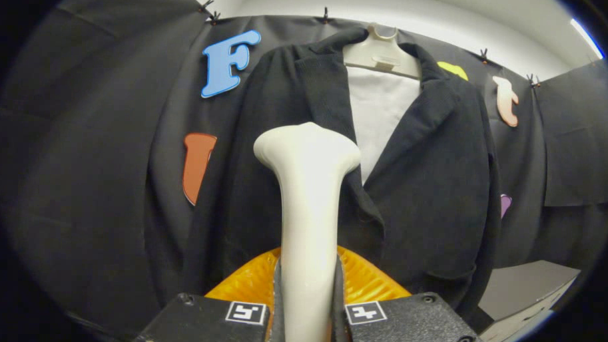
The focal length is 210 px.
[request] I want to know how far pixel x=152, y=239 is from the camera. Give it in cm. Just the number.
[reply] 63.5
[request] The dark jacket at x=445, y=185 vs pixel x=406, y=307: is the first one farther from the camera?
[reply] Yes
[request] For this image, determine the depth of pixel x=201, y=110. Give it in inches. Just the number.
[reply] 26.9
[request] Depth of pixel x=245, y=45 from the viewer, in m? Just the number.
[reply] 0.702
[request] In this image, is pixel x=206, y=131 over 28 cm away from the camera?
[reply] Yes
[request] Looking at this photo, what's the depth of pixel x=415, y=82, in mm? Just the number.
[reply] 262
